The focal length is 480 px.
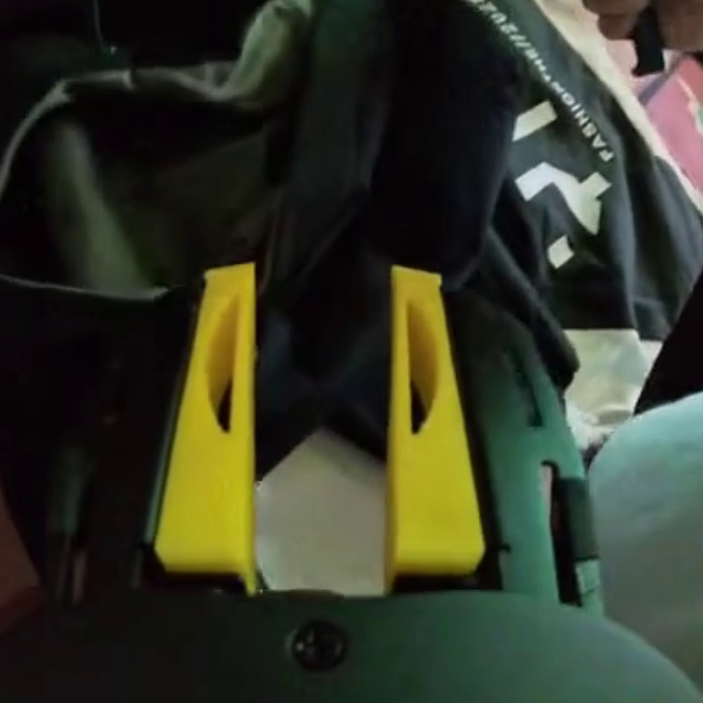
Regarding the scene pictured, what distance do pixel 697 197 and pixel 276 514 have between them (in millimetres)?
557

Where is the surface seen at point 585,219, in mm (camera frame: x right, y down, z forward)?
(194, -103, 357)

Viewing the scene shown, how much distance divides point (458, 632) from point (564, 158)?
406 millimetres

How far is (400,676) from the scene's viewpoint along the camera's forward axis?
0.162 ft

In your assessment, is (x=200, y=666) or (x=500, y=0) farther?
(x=500, y=0)

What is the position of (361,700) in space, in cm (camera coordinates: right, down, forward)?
(0.2, 4.0, 4.7)

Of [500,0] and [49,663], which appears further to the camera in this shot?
[500,0]

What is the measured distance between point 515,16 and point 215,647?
0.517 meters

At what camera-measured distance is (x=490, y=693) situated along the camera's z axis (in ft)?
0.156

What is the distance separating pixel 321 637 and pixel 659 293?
1.488 ft

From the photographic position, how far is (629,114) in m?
0.425

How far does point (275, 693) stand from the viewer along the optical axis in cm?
4.7

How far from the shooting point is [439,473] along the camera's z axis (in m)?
0.077

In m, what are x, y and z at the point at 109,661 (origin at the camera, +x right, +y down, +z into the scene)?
(-0.028, 0.039, 0.047)

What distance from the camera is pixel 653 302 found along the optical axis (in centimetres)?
38.5

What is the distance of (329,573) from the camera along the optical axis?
0.229m

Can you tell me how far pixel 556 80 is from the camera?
1.247ft

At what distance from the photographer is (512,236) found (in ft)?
1.051
